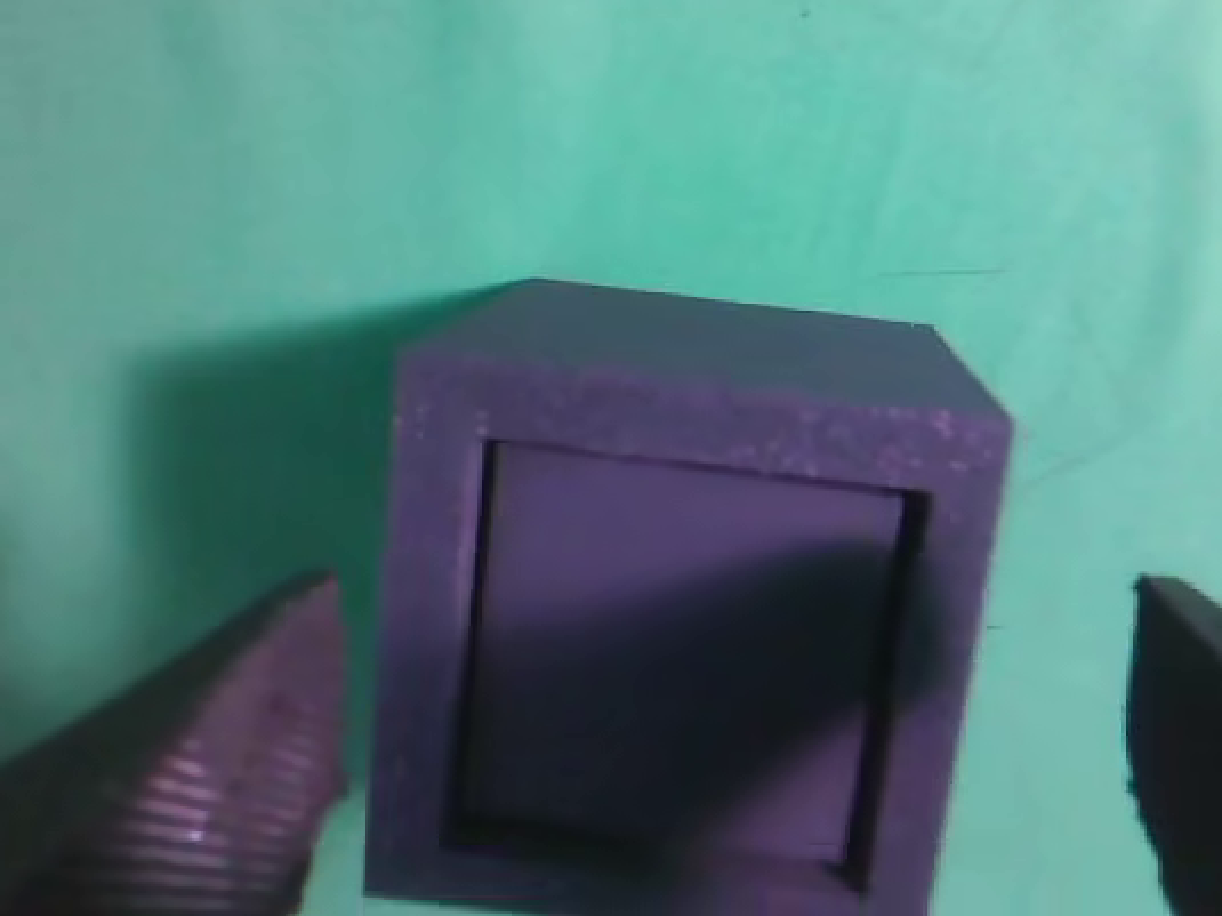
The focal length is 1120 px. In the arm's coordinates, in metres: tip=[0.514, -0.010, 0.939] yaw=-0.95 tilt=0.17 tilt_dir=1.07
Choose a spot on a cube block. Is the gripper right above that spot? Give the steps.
Cube block: pixel (684, 656)
Going straight down, the gripper lands at: (739, 440)
Offset right in the picture: about -0.009 m
Offset up in the picture: about -0.034 m
Picture right, in the arm's axes = (cos(yaw), sin(yaw)) = (cos(-0.95), sin(-0.95)) = (0.582, -0.813)
Picture up, in the arm's axes = (-sin(yaw), cos(yaw)) = (0.813, 0.582)
Move = offset right * picture right + offset up * picture up = -0.009 * (0.582, -0.813) + (-0.034) * (0.813, 0.582) = (-0.033, -0.012) m
Target = tip + move = (0.514, -0.010) + (-0.033, -0.012) = (0.481, -0.022) m
Distance to move = sqrt((-0.033)^2 + (-0.012)^2) = 0.035 m
Lined up (within 0.02 m)? 0.035 >= 0.02, so no
